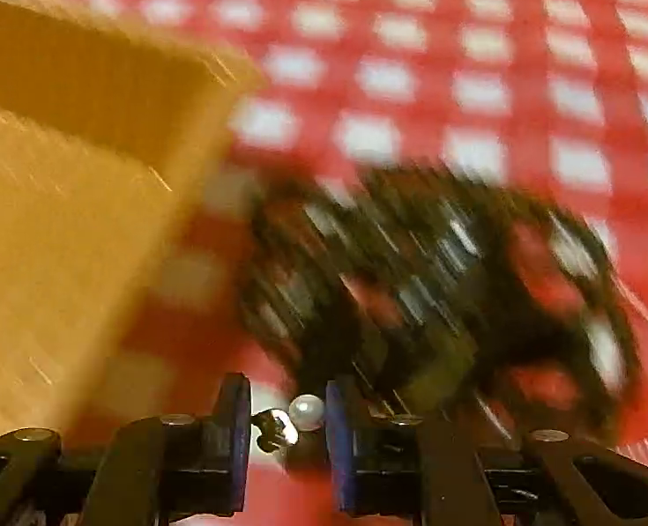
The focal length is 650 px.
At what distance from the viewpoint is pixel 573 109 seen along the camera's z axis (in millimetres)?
338

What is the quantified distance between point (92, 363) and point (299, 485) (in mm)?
80

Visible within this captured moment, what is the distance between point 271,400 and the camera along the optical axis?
0.234 meters

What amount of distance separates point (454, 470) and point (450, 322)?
0.143 meters

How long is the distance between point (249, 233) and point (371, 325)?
0.079 meters

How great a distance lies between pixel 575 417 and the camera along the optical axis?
0.690 feet

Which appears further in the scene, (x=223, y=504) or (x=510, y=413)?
(x=510, y=413)

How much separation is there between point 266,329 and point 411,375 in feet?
0.201

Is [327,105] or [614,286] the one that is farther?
[327,105]

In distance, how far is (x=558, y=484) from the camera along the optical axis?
0.248ft

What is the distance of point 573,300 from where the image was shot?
250 mm

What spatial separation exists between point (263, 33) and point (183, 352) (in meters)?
0.238

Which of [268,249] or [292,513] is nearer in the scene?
[292,513]

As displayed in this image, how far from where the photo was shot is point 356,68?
0.372m

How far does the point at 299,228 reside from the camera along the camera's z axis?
0.282 m

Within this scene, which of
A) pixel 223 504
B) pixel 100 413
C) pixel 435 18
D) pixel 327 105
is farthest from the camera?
pixel 435 18

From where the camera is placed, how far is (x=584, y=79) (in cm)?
35.6

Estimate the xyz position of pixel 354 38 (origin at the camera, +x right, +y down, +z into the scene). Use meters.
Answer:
(0.020, -0.139, 0.395)

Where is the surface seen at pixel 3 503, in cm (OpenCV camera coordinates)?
(-3.7, 2.8, 6.7)

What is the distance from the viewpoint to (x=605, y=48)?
379 mm

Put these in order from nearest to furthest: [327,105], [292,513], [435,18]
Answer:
[292,513] → [327,105] → [435,18]

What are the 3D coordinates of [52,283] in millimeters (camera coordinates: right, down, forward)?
(-116, 10, 268)

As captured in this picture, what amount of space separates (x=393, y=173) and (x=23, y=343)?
0.585 ft
